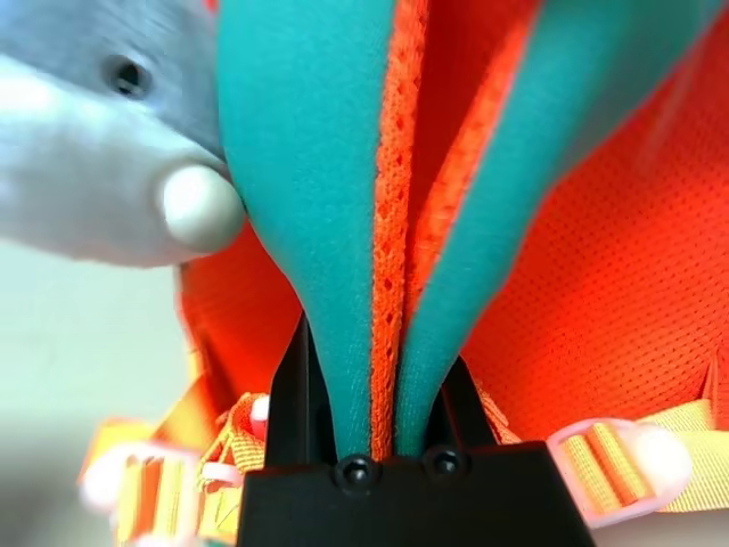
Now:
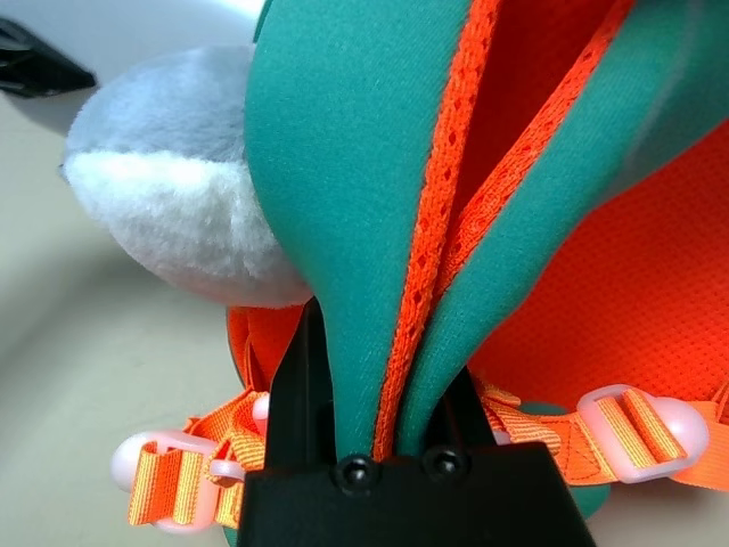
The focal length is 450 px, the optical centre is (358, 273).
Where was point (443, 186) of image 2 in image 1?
moved
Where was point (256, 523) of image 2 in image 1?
on the gripper
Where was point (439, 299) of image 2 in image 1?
moved
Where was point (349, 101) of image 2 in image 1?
moved
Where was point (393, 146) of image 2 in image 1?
moved
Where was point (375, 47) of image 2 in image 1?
moved
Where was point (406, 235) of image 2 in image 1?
moved
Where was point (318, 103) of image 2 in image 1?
moved
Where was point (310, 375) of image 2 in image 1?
on the gripper
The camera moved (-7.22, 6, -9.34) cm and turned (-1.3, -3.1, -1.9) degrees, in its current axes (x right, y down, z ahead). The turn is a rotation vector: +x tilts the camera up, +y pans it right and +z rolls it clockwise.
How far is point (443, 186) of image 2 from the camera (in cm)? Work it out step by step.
Same point in image 1: it moved, so can't triangulate
Estimated depth ≈ 6.1 cm
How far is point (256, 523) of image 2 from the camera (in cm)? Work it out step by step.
Same point in image 1: it moves with the camera, so can't triangulate
Estimated depth ≈ 6.0 cm
